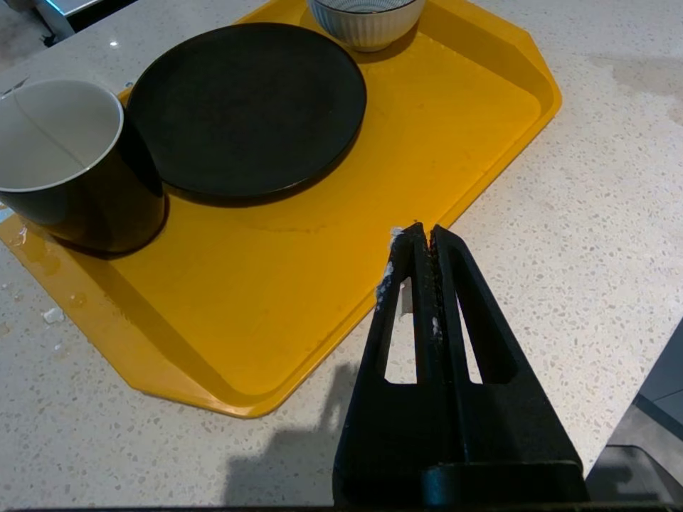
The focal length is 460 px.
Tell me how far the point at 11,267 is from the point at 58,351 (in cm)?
8.4

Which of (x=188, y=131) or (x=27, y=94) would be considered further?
(x=188, y=131)

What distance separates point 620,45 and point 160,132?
1.457ft

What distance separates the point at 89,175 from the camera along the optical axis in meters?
0.272

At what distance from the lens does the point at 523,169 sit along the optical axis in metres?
0.371

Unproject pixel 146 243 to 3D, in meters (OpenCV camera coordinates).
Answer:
(-0.142, -0.009, 0.355)

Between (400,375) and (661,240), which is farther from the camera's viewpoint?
(661,240)

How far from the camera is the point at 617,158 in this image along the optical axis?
372 millimetres

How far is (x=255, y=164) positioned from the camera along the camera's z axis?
0.375 metres

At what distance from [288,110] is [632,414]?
1093 mm

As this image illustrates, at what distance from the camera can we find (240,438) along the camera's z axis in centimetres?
28.6

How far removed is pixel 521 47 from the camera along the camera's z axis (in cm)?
40.3

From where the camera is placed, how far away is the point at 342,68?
1.364ft

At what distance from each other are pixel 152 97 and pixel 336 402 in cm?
29.8

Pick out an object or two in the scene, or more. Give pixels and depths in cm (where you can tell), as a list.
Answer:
- yellow tray [498, 65]: 42.0 cm
- mug [65, 168]

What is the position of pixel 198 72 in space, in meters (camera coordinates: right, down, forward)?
(-0.126, -0.164, 0.426)

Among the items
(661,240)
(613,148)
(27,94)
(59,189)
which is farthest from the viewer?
(613,148)

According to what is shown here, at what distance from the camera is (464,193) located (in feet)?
1.180
